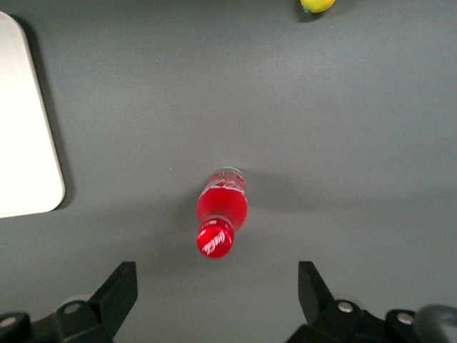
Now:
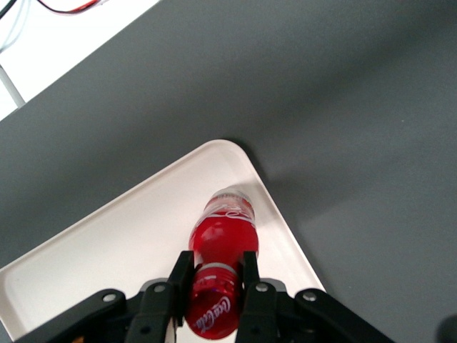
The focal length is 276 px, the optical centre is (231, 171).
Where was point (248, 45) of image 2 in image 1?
out of view
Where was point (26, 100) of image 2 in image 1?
out of view
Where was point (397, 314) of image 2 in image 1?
[101, 205]
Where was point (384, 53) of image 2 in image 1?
out of view
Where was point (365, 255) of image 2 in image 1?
[91, 154]
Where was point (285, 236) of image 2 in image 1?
[34, 116]
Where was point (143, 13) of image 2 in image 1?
out of view
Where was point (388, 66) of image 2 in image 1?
[153, 11]
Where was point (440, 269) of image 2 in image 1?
[141, 184]
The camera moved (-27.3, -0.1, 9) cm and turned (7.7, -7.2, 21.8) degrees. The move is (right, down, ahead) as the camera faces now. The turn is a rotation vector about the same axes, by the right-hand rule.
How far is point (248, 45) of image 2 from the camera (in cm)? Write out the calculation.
In image 1: out of view, so can't triangulate
Depth ≈ 29.8 cm
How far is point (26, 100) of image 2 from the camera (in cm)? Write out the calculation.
In image 1: out of view, so can't triangulate
Depth ≈ 34.7 cm
